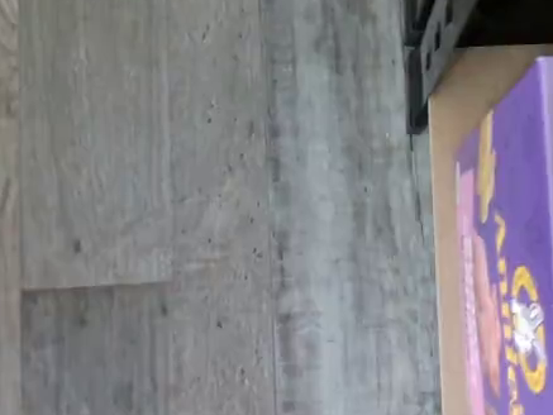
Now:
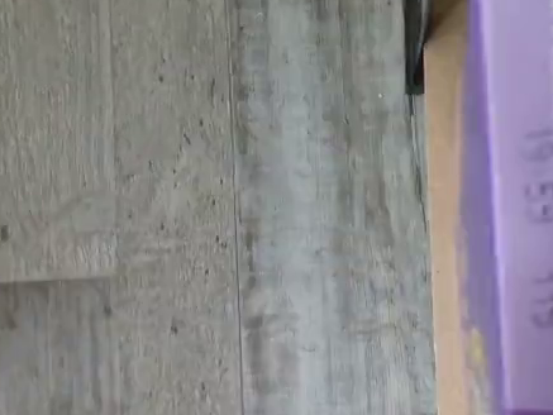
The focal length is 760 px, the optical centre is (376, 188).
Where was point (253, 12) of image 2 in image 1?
[284, 67]
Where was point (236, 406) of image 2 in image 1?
[269, 388]
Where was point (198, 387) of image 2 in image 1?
[238, 372]
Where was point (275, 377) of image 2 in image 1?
[301, 363]
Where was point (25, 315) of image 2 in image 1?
[95, 314]
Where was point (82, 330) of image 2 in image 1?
[142, 326]
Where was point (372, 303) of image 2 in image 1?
[381, 302]
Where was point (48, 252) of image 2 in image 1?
[114, 262]
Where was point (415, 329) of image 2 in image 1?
[416, 323]
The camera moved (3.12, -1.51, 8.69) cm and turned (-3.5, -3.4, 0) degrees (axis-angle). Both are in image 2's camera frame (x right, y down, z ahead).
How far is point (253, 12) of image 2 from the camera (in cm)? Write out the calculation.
Match in image 1: (284, 67)
Lens distortion: small
Without the rotation = (284, 67) rotated by (3.5, 3.4, 0) degrees = (329, 20)
Shift in x = 329 − 253 = 76 px
Pixels from centre = 329 − 376 = -47 px
Depth = (focal length × move right − pixels from centre × move ahead) ÷ shift = (760 × 3.12 − (-47) × 8.69) ÷ 76 = (2371.2 − (-408.43)) ÷ 76 = 2779.63 ÷ 76 = 36.6 cm
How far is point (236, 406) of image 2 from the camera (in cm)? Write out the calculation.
Match in image 1: (269, 388)
Lens distortion: small
Without the rotation = (269, 388) rotated by (3.5, 3.4, 0) degrees = (316, 338)
Shift in x = 316 − 236 = 80 px
Pixels from centre = 316 − 376 = -60 px
Depth = (focal length × move right − pixels from centre × move ahead) ÷ shift = (760 × 3.12 − (-60) × 8.69) ÷ 80 = (2371.2 − (-521.4)) ÷ 80 = 2892.6 ÷ 80 = 36.2 cm
